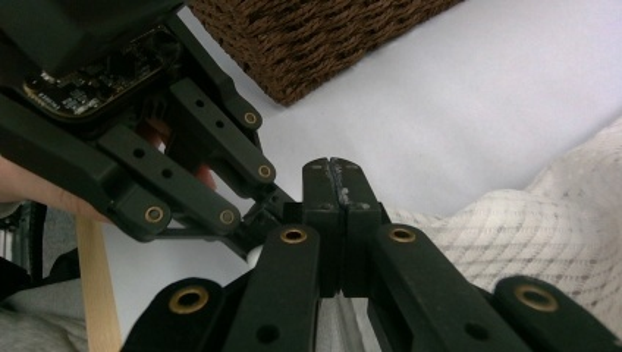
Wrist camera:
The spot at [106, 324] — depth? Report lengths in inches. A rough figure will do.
roughly 8 inches

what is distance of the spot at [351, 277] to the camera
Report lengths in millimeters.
roughly 82 millimeters

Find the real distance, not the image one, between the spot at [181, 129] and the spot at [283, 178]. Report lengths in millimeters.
roughly 98 millimeters

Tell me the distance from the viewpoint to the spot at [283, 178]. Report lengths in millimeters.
roughly 211 millimeters

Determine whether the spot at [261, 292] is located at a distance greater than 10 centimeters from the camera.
no

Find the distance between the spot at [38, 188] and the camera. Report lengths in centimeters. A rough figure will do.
roughly 12 centimeters

